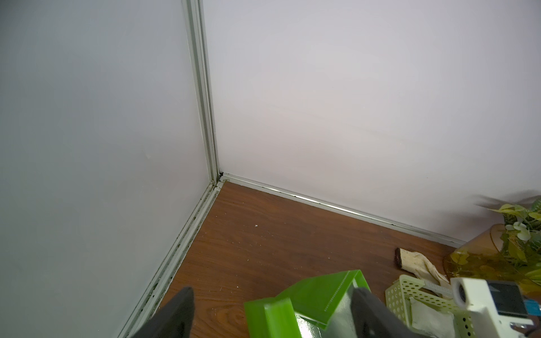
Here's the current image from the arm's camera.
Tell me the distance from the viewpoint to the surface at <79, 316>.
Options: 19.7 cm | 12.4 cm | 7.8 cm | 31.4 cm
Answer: 31.4 cm
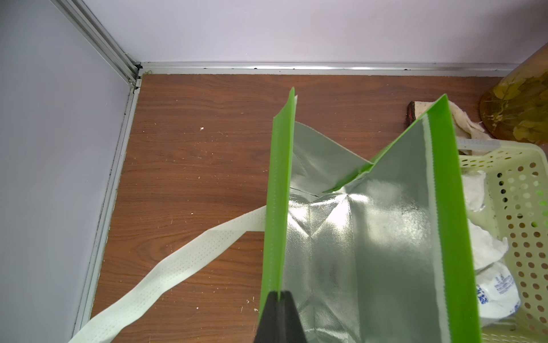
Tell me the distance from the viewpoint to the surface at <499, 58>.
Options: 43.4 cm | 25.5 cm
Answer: 43.4 cm
